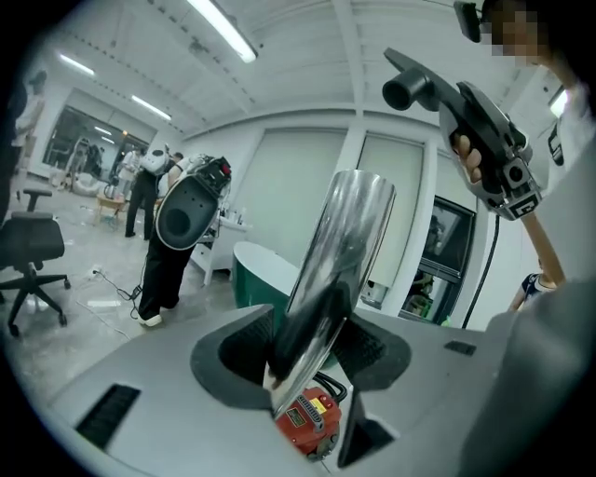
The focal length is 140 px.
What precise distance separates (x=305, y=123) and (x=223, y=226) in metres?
1.972

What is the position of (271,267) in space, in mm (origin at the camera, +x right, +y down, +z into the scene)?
(-286, 311, 1357)

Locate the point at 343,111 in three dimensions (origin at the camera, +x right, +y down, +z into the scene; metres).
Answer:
(0.613, -1.797, 1.575)

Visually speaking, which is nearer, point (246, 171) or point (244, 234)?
point (244, 234)

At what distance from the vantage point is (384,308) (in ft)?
4.174

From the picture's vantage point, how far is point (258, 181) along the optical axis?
6.978 ft

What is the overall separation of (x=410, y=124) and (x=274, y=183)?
2.034m

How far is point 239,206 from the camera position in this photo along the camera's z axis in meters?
2.184

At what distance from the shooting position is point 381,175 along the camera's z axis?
1.481 metres

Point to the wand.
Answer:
(337, 262)

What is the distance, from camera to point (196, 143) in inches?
116.96

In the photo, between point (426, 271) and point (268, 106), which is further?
point (268, 106)

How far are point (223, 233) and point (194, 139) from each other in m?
4.098

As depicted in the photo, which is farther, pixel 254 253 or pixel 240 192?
pixel 240 192

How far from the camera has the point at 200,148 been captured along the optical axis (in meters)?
2.805

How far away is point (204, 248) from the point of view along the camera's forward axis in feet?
4.808

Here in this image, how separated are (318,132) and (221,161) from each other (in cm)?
163.3

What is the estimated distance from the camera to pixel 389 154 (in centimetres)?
146.2
